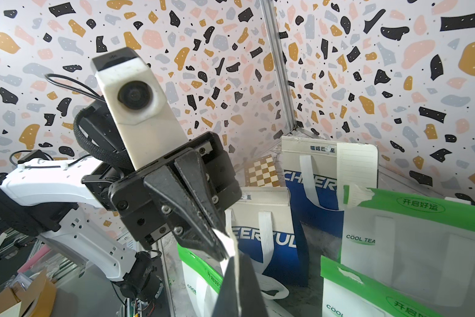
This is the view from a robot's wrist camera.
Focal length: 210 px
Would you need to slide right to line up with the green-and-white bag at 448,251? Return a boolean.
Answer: True
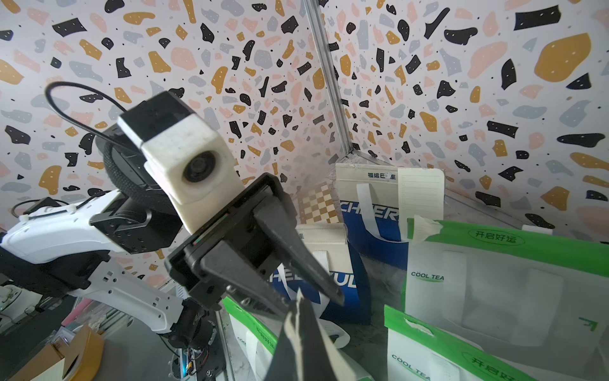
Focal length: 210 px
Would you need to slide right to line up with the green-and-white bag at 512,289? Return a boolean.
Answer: True
